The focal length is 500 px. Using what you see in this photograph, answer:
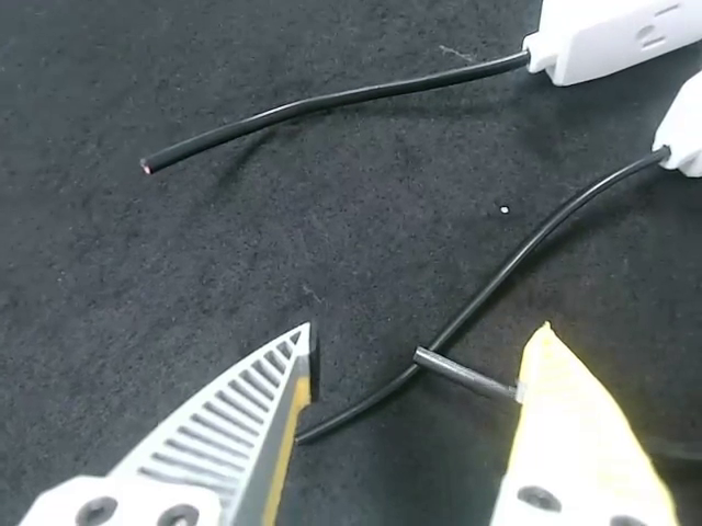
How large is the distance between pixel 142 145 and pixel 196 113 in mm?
23

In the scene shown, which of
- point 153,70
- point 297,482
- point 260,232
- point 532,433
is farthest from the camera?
point 153,70

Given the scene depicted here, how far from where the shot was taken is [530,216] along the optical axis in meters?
0.156

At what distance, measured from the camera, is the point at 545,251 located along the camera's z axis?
0.152 metres

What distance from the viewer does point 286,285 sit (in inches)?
6.37

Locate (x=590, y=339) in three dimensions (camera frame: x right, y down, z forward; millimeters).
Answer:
(72, 24, 144)

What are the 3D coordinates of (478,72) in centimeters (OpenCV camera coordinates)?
(4.5, -5.9, 16.1)

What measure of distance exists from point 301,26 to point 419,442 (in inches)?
5.90

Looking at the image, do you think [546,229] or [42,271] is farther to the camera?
[42,271]

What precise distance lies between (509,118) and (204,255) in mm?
111

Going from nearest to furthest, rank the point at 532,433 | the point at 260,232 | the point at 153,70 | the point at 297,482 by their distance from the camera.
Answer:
the point at 532,433 → the point at 297,482 → the point at 260,232 → the point at 153,70

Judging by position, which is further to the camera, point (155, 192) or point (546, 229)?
point (155, 192)

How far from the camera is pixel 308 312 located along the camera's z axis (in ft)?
0.519

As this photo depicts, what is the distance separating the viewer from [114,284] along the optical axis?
0.171m

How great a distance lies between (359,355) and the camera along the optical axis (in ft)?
0.501

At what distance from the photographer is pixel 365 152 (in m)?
0.170

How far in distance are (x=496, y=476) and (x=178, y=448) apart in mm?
92

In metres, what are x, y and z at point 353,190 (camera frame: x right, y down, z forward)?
(0.005, -0.022, 0.167)

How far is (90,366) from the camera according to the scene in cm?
16.4

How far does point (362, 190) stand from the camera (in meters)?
0.167

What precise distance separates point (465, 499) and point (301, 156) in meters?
0.118

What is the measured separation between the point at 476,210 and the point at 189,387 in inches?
4.21

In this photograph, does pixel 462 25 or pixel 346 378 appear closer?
pixel 346 378
